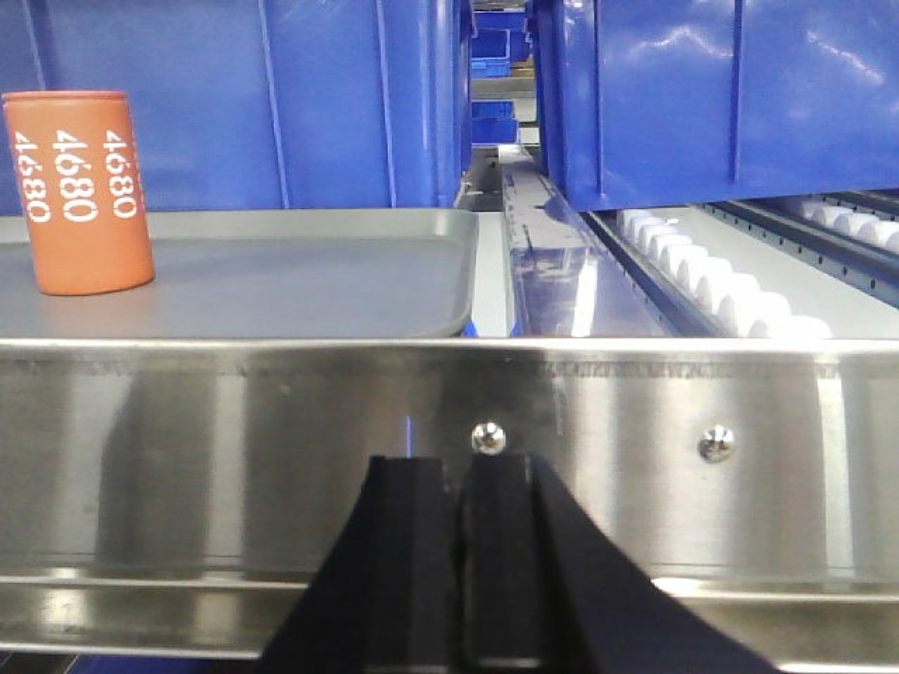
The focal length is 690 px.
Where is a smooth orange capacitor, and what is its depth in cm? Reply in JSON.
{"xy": [70, 136], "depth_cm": 26.4}
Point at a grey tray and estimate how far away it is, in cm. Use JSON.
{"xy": [278, 249], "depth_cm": 38.2}
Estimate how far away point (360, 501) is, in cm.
9.9
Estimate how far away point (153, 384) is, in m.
0.180
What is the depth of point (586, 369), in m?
0.169
